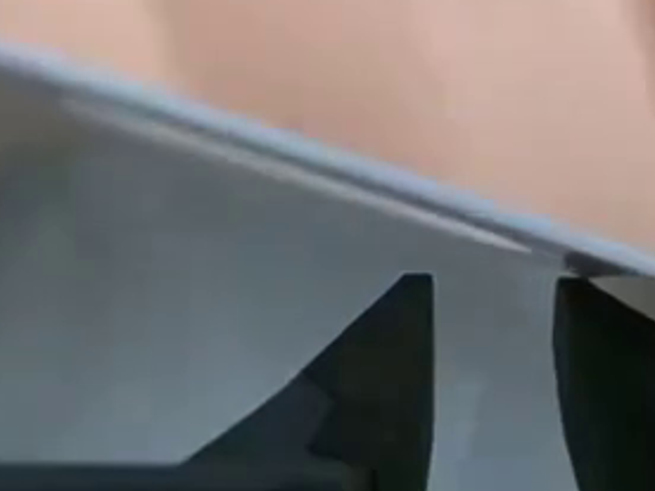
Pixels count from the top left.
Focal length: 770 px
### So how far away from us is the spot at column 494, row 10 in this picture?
~145 millimetres

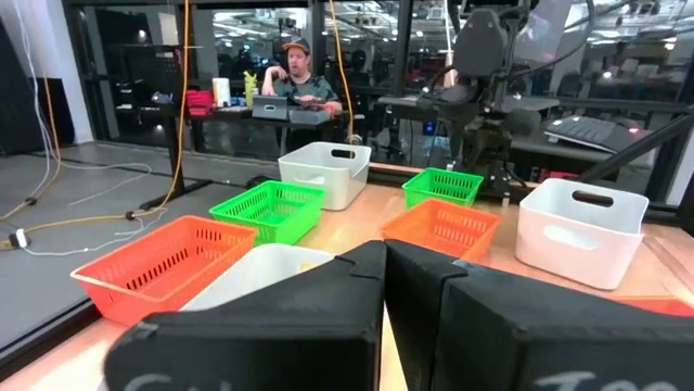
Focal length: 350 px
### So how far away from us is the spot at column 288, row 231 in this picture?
~487 millimetres

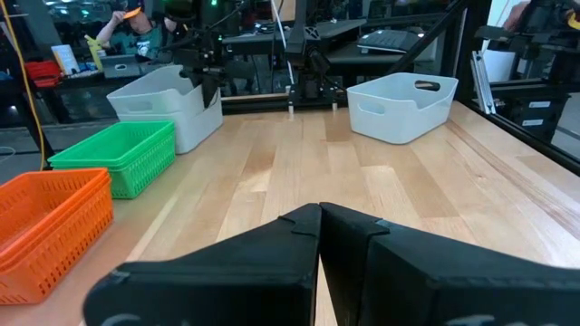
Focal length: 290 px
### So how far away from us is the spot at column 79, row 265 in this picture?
~322 millimetres

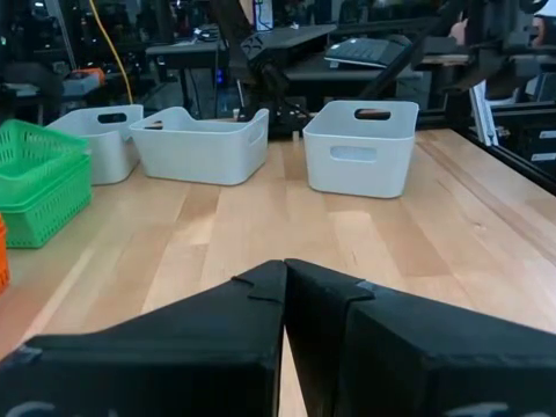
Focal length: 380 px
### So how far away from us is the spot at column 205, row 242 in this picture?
~418 millimetres

